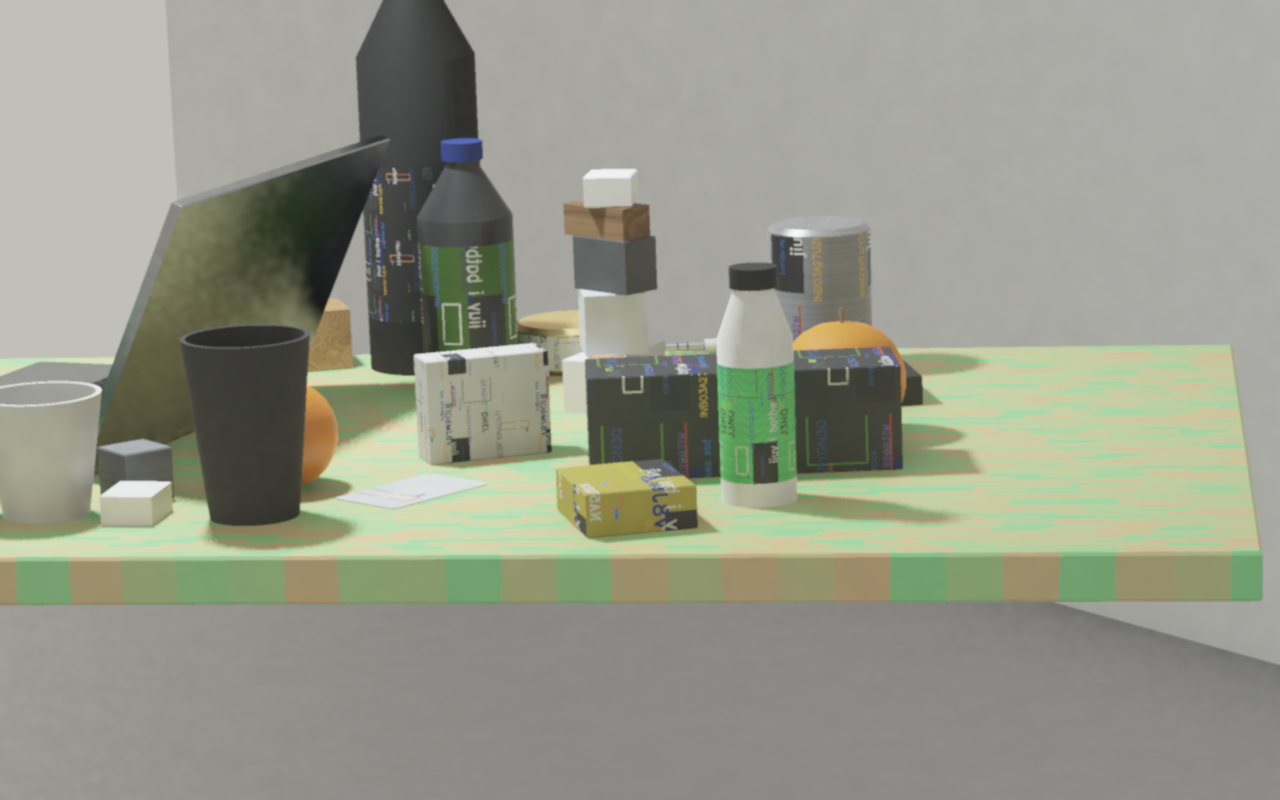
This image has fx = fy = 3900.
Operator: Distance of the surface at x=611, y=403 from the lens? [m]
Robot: 2.50 metres.
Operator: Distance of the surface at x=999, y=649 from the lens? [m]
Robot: 5.42 metres.
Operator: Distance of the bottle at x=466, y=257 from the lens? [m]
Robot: 2.79 metres.
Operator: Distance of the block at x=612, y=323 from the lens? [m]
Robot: 2.73 metres.
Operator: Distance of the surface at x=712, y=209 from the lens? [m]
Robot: 6.21 metres.
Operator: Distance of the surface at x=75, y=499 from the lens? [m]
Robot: 2.45 metres.
